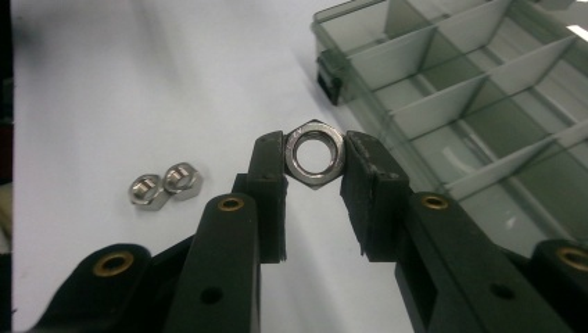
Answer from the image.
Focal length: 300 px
Prompt: How wide does the hand have to open to take the steel nut at 182,183? I need it in centimeters. A rough figure will do. Format: JSON
Response: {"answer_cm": 2}

